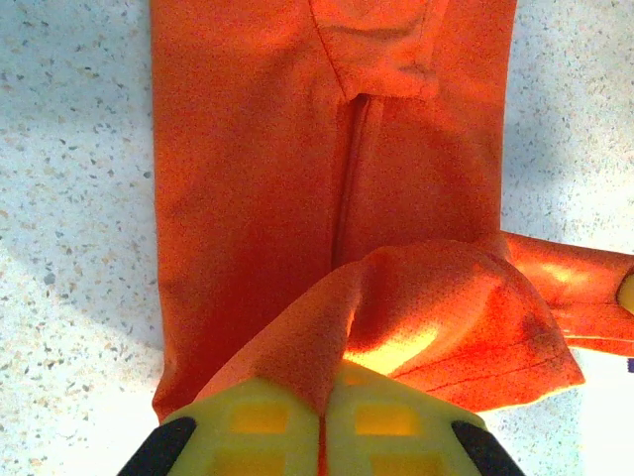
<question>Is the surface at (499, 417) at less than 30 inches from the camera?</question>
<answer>yes</answer>
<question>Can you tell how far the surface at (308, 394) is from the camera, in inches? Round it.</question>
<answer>Around 3 inches.</answer>
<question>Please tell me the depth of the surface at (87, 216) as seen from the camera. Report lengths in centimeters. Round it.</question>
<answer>Around 17 centimeters.</answer>
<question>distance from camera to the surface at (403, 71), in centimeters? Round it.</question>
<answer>Its depth is about 20 centimeters.</answer>
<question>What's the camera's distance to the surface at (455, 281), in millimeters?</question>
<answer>The surface at (455, 281) sits about 110 millimeters away.</answer>
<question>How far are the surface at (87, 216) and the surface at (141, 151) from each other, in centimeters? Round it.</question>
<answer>4 centimeters or so.</answer>
